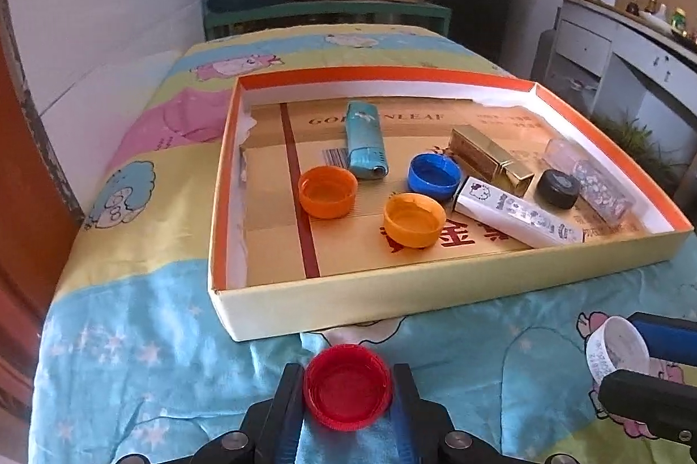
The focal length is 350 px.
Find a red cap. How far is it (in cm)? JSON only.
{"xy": [348, 382], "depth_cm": 12.3}
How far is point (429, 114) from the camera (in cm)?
26.6
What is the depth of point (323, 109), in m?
0.26
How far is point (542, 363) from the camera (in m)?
0.13
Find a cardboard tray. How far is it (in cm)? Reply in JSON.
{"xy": [436, 277], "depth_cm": 12.4}
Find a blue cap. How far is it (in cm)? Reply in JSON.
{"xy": [433, 175], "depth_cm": 19.4}
